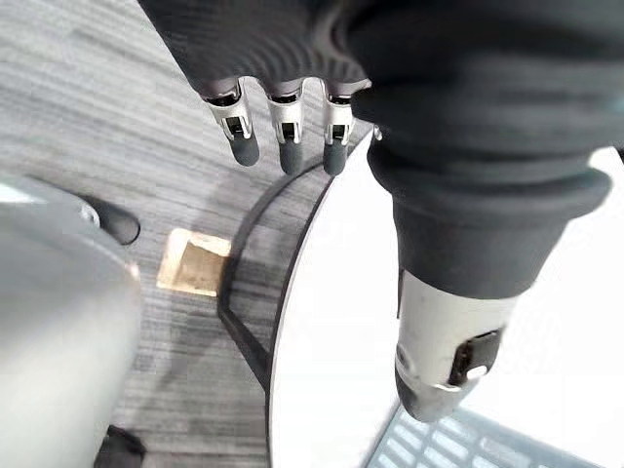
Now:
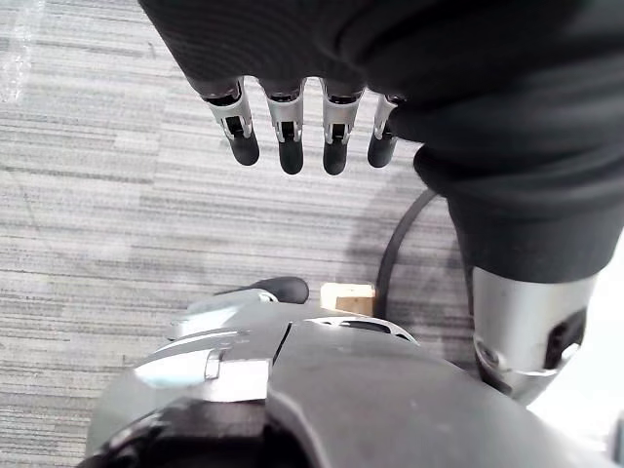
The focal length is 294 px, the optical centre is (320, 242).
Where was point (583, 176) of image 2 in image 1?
on the gripper
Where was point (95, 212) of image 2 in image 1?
out of view
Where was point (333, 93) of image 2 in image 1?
on the gripper
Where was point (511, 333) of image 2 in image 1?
on the gripper
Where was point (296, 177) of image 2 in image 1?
[169, 105]
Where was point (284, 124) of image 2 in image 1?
on the gripper
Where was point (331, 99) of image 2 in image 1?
on the gripper
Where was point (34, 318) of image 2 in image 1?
out of view
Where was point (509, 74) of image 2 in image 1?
on the gripper
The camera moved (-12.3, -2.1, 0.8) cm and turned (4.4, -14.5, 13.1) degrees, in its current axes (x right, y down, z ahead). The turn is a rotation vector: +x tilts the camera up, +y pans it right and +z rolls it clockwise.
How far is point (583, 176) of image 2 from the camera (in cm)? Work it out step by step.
In image 1: it moves with the camera, so can't triangulate
Estimated depth ~ 5.3 cm
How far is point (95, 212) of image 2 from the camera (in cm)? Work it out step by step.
In image 1: out of view, so can't triangulate
Estimated depth ~ 54.0 cm
